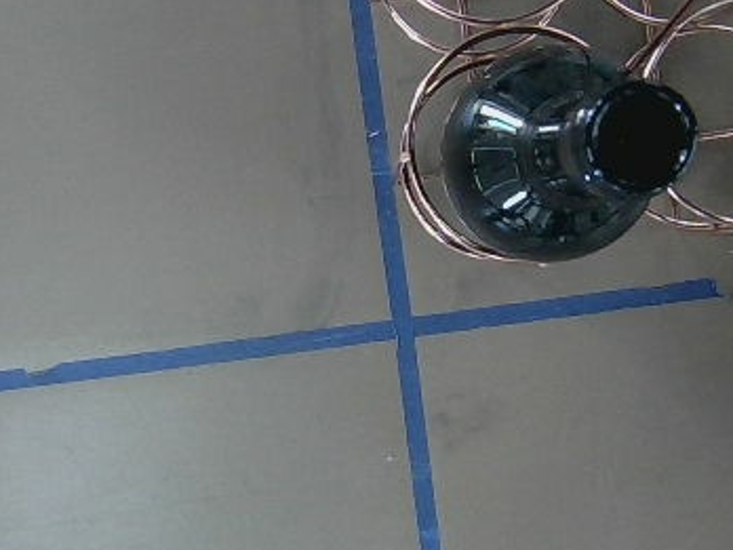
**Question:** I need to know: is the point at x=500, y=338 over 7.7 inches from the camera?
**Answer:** yep

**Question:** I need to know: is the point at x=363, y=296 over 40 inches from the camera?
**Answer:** nope

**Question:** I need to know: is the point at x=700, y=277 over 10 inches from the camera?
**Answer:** yep

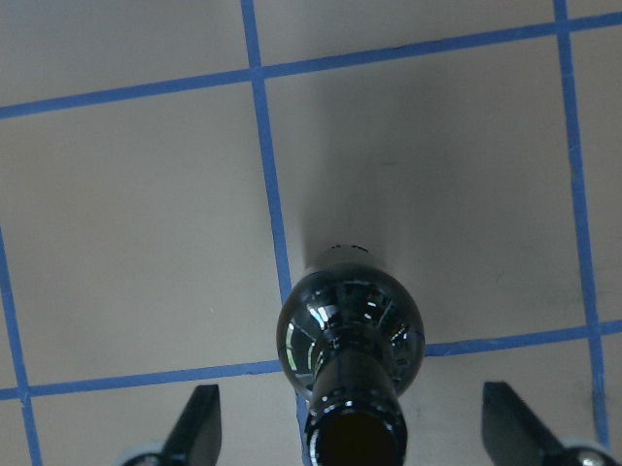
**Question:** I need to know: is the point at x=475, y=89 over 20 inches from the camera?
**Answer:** nope

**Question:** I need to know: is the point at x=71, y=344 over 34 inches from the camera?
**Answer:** nope

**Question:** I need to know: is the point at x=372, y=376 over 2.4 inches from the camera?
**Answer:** yep

